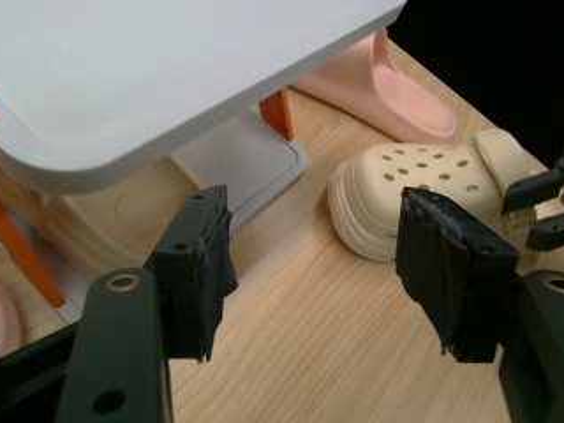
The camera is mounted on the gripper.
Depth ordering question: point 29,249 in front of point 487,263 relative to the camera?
nope
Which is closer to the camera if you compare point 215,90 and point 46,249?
point 215,90
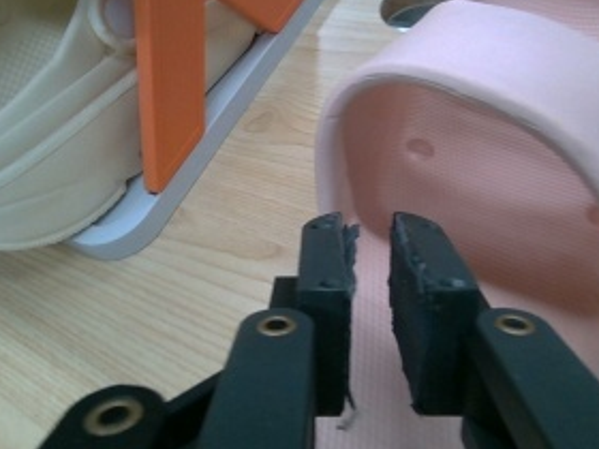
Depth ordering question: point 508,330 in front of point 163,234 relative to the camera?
yep
